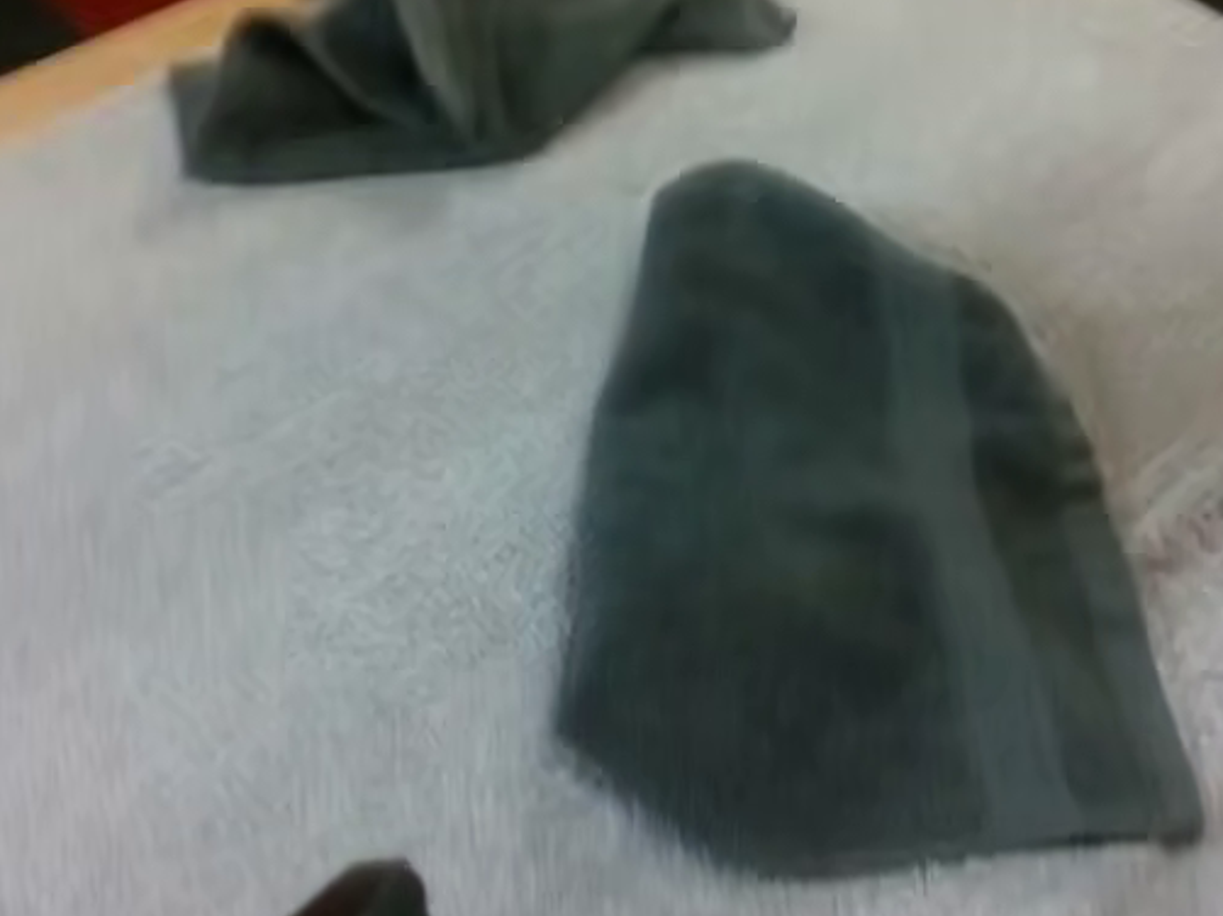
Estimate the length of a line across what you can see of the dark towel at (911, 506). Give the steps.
True size ≈ 16.7 cm
Edges: (577, 540), (1100, 488)
Size in the image = √((1100 − 577)² + (540 − 488)²) = 526 px
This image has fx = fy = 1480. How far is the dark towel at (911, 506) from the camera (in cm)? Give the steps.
Distance = focal length × true size / size in the image = 1480 × 16.7 / 526 = 47.0 cm
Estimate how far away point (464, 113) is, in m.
0.56
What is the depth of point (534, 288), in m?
0.52
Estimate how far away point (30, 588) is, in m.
0.43
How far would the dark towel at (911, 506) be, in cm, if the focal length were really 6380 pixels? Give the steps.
Distance = focal length × true size / size in the image = 6380 × 16.7 / 526 = 202.6 cm
